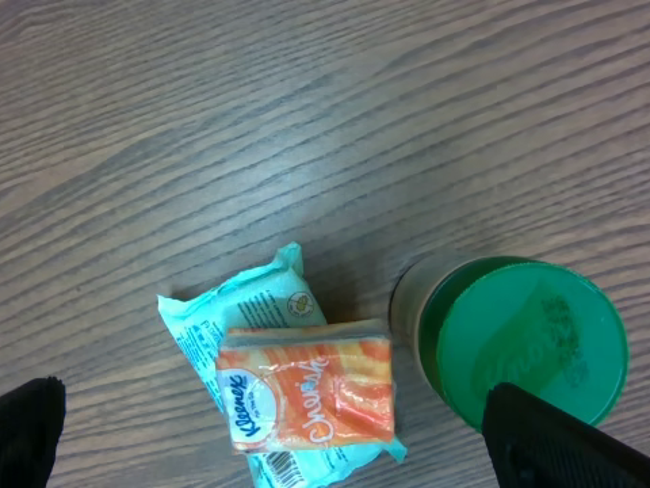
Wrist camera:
(1) Let's figure out how wide the orange packet @ [302, 377] is.
Solution: 0.073 m
(2) How far does the camera sit from the pale teal packet @ [263, 298]?
Solution: 0.208 m
(3) I need to know which is nearer the camera, the green cap or the orange packet @ [302, 377].
Solution: the green cap
